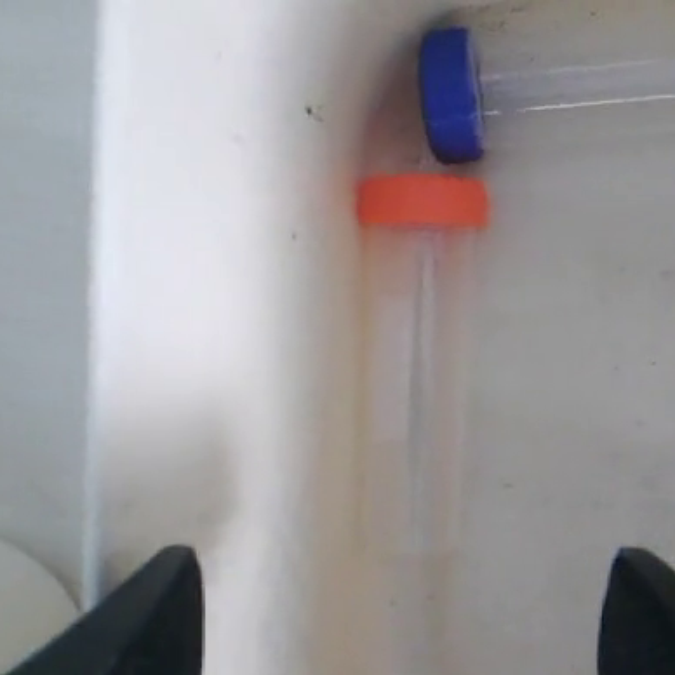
Operator: How far ahead, along the approach direction, is the blue-capped tube near 606,84 from the gripper fingers in cm? Leave out the unit.
Robot: 14.8
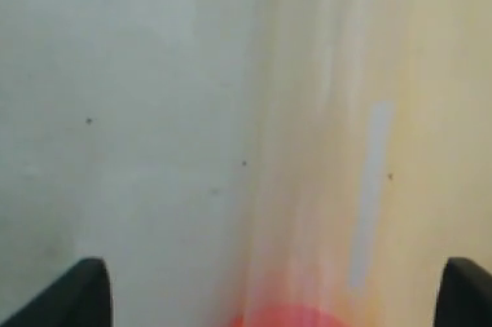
Operator: How far ahead, along the approach direction, is the orange-capped tube near 321,150 from the gripper fingers in cm? Leave out the unit.
Robot: 4.8
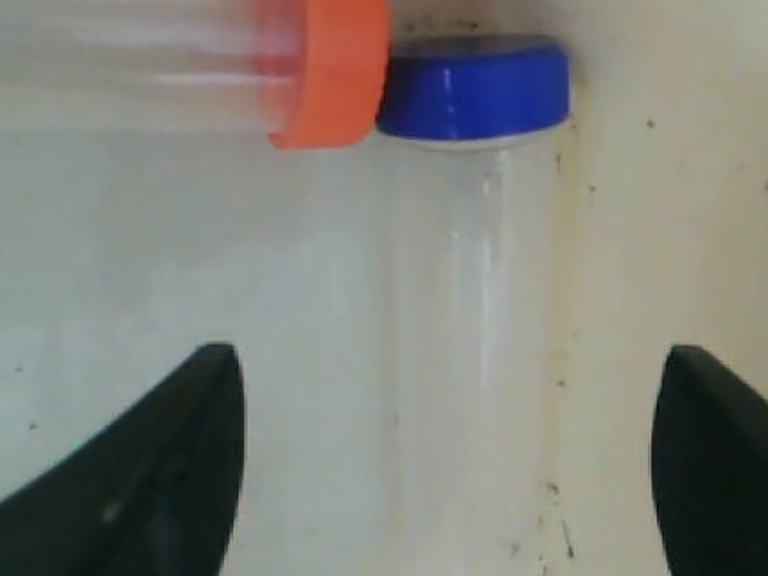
Operator: How far ahead, along the approach direction, is the orange-capped tube near 322,31 from the gripper fingers in cm? Leave out the unit.
Robot: 3.2
